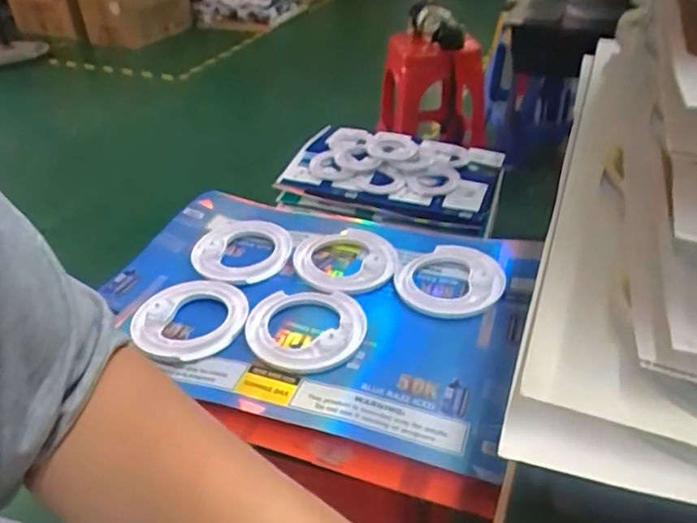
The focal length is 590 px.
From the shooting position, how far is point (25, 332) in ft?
0.905

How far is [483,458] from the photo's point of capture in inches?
21.27

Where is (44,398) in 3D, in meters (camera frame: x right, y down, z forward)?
(-0.152, 0.068, 0.294)

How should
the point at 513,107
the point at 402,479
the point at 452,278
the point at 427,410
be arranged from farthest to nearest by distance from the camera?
1. the point at 513,107
2. the point at 452,278
3. the point at 427,410
4. the point at 402,479

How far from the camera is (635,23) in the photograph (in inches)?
21.98

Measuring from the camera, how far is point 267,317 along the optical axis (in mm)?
692

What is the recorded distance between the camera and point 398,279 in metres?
0.731

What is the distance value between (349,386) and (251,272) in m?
0.226

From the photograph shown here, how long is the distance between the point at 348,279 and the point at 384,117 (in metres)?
1.411

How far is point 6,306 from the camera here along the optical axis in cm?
26.3

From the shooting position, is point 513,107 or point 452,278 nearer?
point 452,278

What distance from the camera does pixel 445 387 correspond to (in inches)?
24.01

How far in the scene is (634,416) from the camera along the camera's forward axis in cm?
22.5

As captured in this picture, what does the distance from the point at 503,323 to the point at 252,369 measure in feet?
0.939

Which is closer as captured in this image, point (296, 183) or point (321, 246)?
point (321, 246)

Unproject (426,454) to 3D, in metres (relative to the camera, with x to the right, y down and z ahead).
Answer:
(0.072, 0.178, 0.542)

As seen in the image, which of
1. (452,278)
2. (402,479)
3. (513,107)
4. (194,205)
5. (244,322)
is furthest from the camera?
(513,107)

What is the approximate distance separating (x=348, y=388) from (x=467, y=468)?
5.74 inches

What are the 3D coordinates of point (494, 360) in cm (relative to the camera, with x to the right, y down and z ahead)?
(15.8, 10.7, 63.6)

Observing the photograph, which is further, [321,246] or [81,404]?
[321,246]

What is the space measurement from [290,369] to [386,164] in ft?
3.214

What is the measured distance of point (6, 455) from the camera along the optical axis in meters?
0.283

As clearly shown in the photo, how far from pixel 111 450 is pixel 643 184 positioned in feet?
1.038
